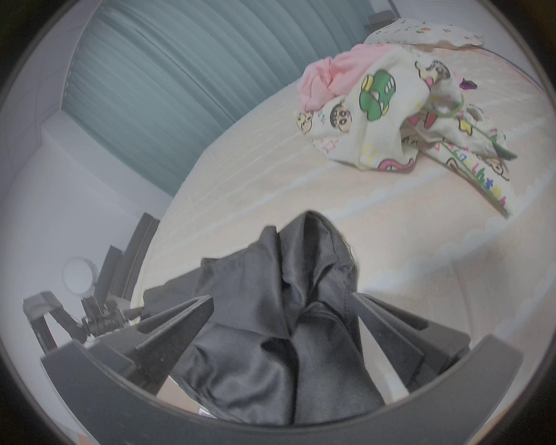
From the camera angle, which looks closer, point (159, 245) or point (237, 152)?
point (237, 152)

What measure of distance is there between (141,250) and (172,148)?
1352mm

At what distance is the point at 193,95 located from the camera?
1058mm

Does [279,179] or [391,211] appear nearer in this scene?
[391,211]

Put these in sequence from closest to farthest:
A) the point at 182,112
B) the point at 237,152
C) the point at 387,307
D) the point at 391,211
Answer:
the point at 387,307, the point at 391,211, the point at 237,152, the point at 182,112

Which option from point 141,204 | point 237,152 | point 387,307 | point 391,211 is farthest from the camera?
point 141,204

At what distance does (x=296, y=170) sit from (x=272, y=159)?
89 mm

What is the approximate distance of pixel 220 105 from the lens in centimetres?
116.7

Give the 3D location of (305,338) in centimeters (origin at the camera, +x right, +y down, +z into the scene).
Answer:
(2.1, 9.1, 10.0)

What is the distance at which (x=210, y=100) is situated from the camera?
112.2 centimetres

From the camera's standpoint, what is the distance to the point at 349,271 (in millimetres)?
110

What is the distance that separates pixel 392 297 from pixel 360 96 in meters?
0.173

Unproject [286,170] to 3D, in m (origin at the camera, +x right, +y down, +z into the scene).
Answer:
(0.015, -0.089, 0.247)

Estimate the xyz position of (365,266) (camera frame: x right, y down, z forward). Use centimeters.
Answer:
(7.3, 3.6, 11.2)

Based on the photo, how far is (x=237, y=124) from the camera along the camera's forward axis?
36.54 inches

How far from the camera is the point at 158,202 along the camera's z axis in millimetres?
1981

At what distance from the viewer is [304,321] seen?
10.8 cm

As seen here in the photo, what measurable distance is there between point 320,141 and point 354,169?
78mm

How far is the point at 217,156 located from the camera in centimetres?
67.3

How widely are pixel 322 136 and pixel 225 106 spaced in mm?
1517

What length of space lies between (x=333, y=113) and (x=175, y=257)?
48.0 centimetres

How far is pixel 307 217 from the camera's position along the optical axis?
15.1 centimetres

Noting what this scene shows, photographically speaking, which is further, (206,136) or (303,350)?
(206,136)
